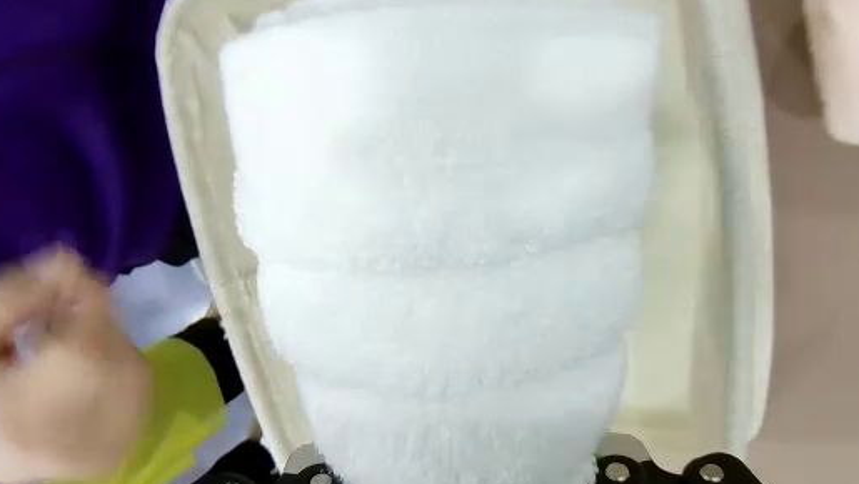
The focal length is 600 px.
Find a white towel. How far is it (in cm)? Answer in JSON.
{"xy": [441, 131], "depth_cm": 7.2}
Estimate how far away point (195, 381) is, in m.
1.661
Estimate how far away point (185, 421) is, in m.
1.613
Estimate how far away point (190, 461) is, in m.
1.662
